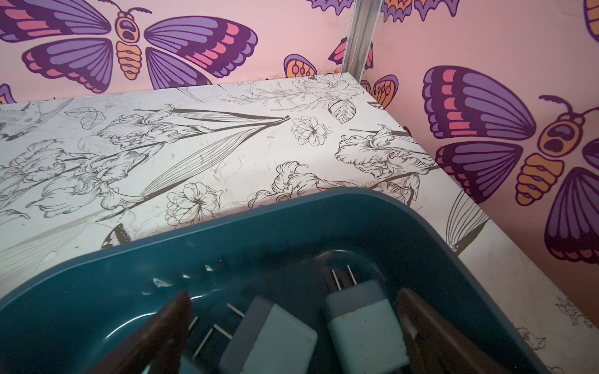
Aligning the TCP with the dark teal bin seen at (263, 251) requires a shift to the left.
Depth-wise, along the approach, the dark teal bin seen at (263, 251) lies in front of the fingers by two inches.
